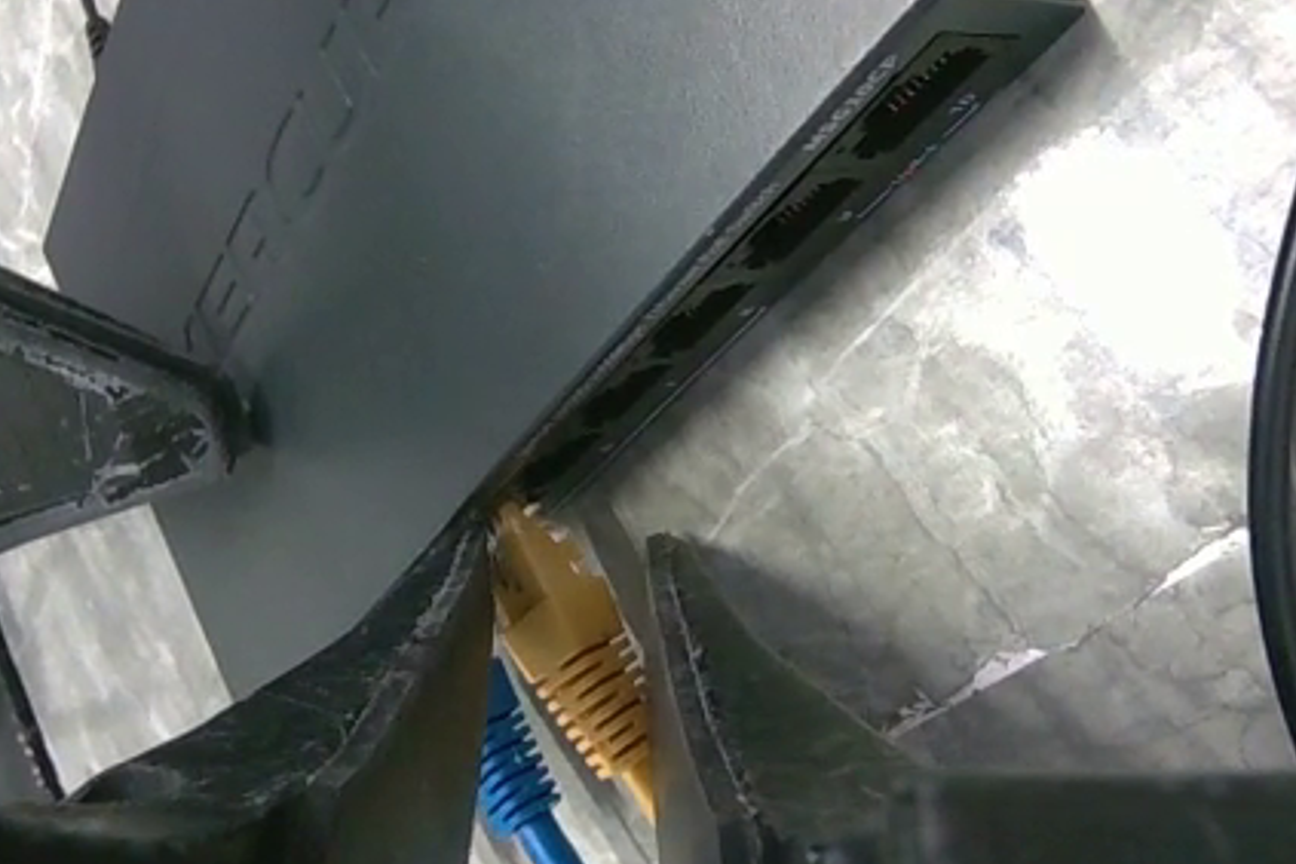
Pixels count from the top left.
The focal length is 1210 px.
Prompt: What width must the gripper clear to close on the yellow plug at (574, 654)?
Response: approx. 1.4 cm

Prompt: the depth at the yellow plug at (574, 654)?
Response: approx. 14.2 cm

